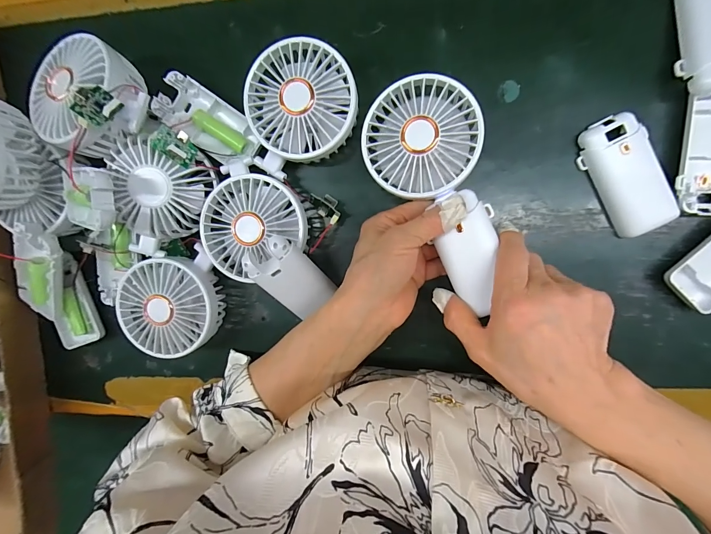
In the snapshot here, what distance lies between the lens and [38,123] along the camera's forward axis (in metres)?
0.267

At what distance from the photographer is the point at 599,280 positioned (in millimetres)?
281

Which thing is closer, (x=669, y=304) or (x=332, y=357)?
(x=332, y=357)

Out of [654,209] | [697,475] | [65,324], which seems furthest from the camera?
[65,324]

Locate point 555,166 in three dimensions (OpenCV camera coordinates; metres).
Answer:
(0.165, -0.082, 0.276)

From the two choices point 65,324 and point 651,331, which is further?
point 65,324

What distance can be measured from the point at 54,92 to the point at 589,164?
1.377ft

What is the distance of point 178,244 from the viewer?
31.4 cm

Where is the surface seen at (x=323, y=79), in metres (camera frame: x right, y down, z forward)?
(-0.024, -0.142, 0.254)

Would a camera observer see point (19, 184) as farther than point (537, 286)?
Yes

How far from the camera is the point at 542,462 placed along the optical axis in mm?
183

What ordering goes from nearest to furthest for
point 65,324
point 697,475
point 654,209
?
point 697,475 → point 654,209 → point 65,324

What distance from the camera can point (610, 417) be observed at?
0.640ft

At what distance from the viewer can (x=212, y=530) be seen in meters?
0.146

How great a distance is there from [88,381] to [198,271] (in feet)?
0.671

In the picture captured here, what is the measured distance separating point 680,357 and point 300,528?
12.83 inches

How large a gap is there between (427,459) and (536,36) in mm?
315

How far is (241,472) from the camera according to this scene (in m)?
0.171

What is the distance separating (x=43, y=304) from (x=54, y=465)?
0.584ft

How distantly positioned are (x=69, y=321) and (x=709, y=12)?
595 millimetres

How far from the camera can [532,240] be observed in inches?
11.32

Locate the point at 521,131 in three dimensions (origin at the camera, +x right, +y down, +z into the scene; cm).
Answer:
(13.8, -11.2, 27.7)

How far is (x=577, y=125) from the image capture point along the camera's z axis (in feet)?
0.885
